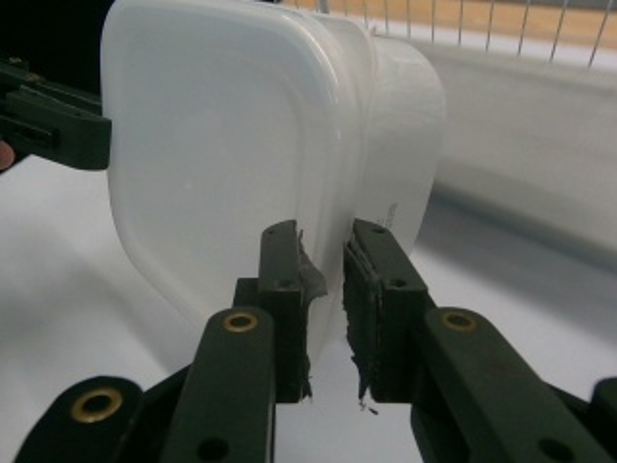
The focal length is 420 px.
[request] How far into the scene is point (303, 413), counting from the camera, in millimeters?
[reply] The depth is 220 mm.
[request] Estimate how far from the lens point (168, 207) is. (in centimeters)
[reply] It's 17.8 cm away.
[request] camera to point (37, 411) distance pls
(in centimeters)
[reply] Roughly 25.1 cm.
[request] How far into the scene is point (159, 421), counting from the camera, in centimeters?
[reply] About 5.9 cm.
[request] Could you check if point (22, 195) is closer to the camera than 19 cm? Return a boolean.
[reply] false
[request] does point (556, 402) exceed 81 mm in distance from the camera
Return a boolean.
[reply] false
